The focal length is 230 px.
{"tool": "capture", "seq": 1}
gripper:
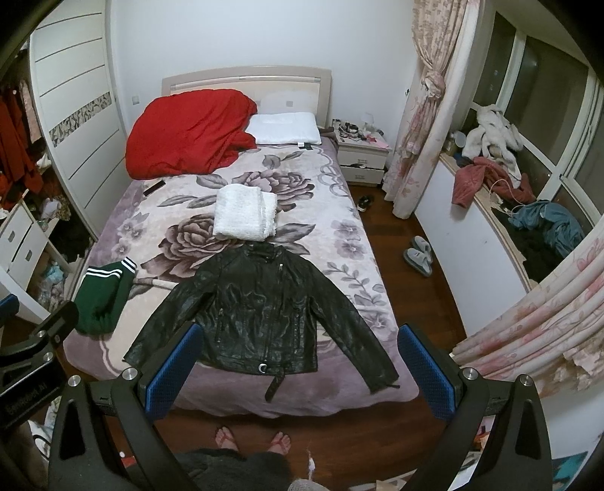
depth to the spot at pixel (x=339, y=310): 78.8 cm
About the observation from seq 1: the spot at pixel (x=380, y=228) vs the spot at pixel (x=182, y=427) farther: the spot at pixel (x=380, y=228)
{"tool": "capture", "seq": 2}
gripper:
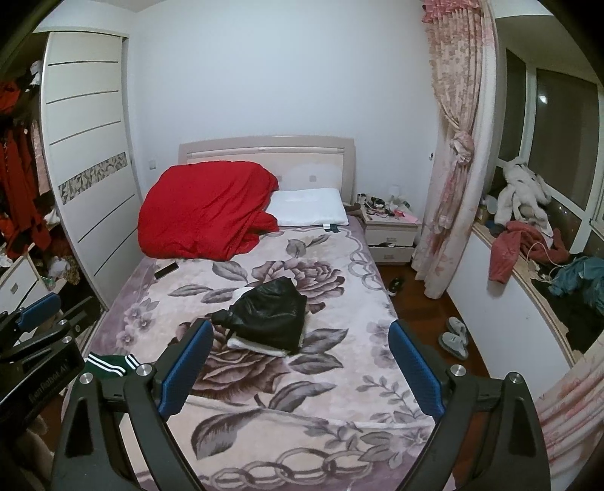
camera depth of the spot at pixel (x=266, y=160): 163.4 cm
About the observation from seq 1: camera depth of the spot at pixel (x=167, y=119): 120.4 cm
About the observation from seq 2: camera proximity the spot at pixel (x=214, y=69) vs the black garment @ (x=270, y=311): the black garment @ (x=270, y=311)
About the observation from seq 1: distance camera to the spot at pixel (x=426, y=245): 159.5 cm
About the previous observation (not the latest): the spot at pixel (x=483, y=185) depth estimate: 113.3 cm
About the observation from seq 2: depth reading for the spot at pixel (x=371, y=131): 160.0 cm
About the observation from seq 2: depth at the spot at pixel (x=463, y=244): 133.4 cm
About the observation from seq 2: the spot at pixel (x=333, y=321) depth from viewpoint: 94.9 cm
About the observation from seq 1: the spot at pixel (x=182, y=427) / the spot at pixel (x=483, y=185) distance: 226.8 cm
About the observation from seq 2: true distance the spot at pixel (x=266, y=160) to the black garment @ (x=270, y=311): 124.7 cm
